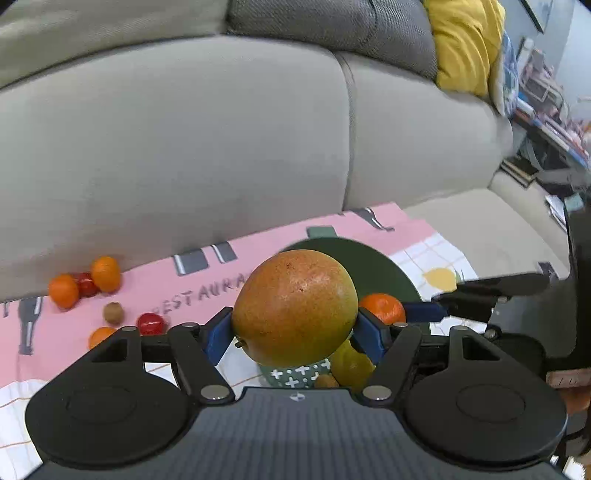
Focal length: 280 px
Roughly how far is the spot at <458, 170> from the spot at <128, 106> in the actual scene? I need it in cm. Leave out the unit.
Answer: 73.4
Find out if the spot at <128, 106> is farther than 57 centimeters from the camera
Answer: No.
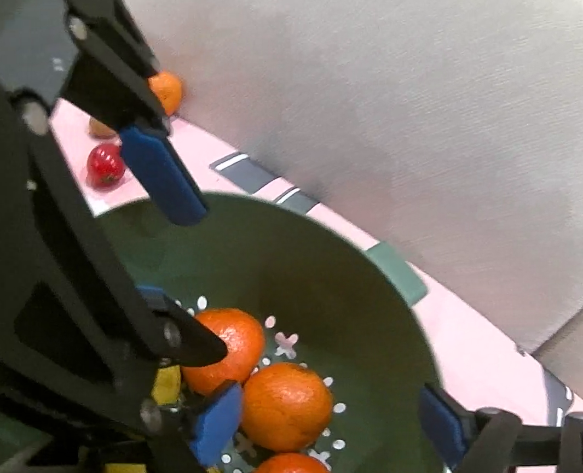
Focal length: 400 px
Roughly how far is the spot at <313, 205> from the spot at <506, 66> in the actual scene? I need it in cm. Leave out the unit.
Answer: 17.8
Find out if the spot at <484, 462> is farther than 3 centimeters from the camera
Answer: Yes.
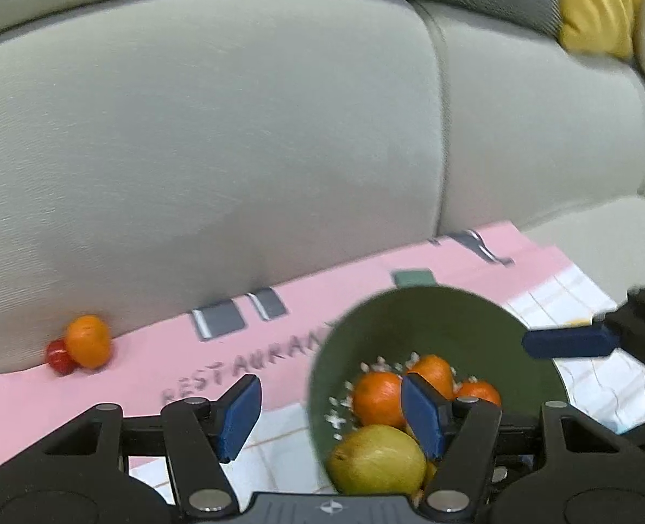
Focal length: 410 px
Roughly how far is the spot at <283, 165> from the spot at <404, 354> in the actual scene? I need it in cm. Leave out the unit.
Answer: 19.2
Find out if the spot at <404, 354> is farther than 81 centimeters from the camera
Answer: No.
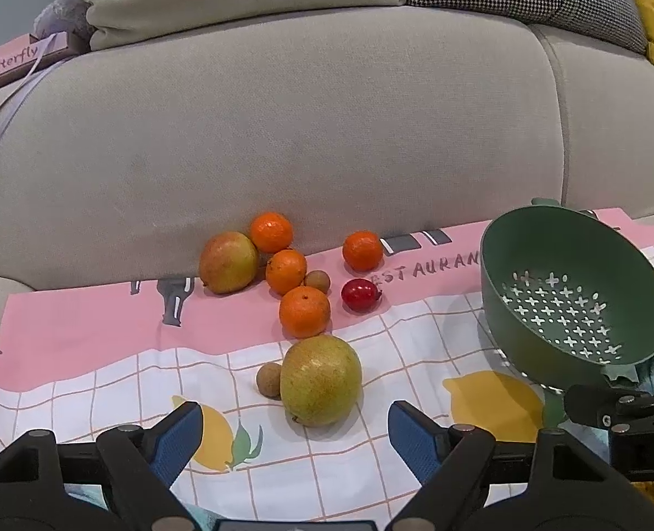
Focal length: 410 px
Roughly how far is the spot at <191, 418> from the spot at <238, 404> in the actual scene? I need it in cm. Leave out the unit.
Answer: 19.4
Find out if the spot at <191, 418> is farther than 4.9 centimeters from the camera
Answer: Yes.
